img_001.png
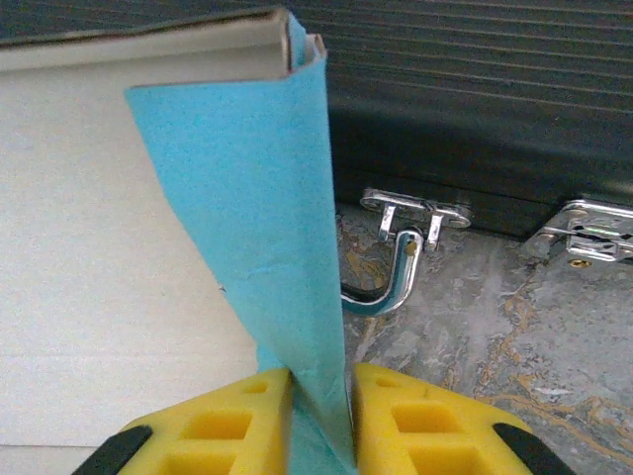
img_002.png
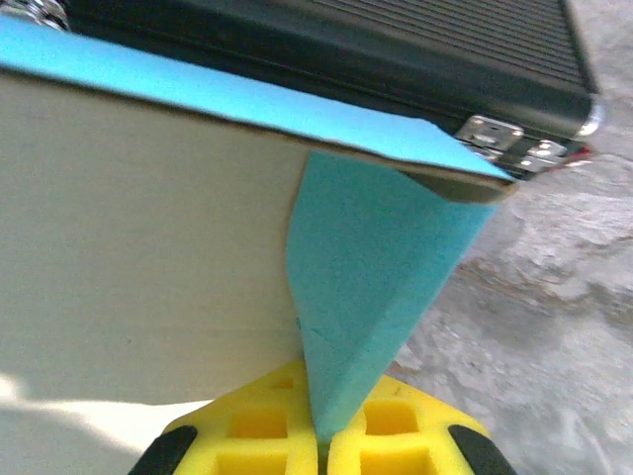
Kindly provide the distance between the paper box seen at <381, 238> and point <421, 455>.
around 34 mm
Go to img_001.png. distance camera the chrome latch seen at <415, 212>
around 122 mm
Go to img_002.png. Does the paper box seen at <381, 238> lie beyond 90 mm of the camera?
no
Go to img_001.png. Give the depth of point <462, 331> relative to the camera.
around 139 mm
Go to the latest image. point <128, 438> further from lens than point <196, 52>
no
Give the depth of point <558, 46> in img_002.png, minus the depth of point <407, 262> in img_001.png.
59 mm
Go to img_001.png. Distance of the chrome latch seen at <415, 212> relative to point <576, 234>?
around 45 mm
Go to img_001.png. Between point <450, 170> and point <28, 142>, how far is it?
around 98 mm
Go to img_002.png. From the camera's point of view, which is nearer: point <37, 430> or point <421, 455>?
point <421, 455>
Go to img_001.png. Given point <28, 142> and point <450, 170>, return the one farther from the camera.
point <450, 170>
